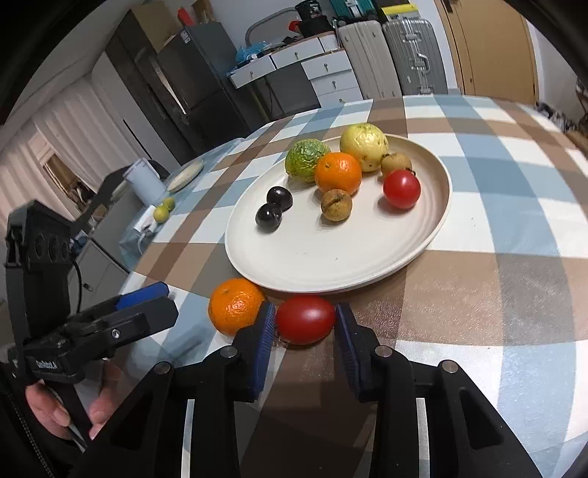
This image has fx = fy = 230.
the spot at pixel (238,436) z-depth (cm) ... 10
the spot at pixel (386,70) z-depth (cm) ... 113
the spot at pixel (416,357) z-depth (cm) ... 10
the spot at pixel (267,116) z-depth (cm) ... 207
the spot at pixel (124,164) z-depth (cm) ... 250
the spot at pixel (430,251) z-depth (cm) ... 14
